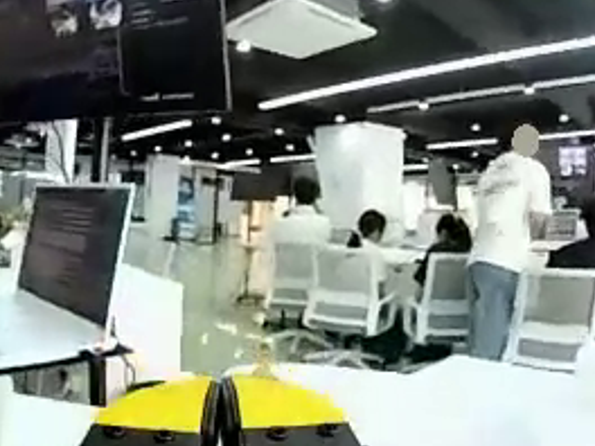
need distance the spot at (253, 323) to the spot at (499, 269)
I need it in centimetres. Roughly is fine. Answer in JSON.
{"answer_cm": 291}

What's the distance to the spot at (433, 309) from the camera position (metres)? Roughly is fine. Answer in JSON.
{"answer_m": 2.76}

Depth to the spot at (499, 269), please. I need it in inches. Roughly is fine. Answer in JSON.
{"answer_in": 89}

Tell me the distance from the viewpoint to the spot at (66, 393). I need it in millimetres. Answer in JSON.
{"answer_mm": 2035}

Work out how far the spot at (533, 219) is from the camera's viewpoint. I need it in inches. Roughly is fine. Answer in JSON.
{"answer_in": 94}

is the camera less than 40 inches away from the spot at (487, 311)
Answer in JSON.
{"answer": false}

